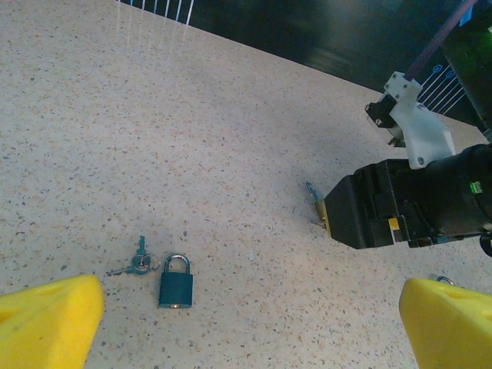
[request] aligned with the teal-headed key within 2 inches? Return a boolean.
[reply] False
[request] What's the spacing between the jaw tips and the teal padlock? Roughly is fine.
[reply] Approx. 6 inches
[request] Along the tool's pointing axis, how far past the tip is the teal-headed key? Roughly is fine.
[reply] Approx. 4 inches
